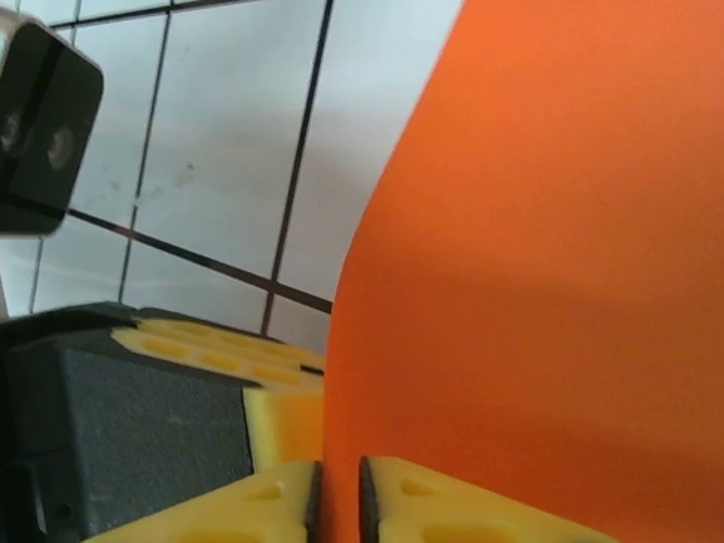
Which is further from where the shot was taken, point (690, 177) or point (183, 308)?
point (183, 308)

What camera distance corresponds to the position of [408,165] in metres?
0.16

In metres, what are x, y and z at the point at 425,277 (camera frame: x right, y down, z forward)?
(0.016, 0.002, 0.149)

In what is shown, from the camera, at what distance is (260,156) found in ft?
0.67

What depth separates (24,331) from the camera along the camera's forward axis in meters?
0.12

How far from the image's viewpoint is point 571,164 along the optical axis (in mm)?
132

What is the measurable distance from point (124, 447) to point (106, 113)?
8.90 inches

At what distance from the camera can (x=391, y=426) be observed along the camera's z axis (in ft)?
0.45

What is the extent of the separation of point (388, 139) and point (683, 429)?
0.10 m

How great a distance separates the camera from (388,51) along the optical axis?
17.1 cm

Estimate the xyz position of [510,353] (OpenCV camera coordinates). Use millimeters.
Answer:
(33, 18, 134)

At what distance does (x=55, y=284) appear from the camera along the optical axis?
30.8 centimetres

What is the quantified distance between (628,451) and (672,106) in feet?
0.23

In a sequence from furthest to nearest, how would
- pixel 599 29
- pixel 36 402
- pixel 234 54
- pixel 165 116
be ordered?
pixel 165 116
pixel 234 54
pixel 599 29
pixel 36 402

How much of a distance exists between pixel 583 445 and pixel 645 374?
1.9 cm

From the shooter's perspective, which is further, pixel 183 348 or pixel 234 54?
pixel 234 54

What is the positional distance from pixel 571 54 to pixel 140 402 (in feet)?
0.39

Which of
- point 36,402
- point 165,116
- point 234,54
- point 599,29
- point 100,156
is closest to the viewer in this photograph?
point 36,402

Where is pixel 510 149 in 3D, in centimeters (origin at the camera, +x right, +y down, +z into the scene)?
(3.5, -2.9, 14.2)

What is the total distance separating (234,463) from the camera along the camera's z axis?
105mm

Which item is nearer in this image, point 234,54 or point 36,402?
point 36,402

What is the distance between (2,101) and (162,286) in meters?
0.14

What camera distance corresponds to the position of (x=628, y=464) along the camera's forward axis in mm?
117
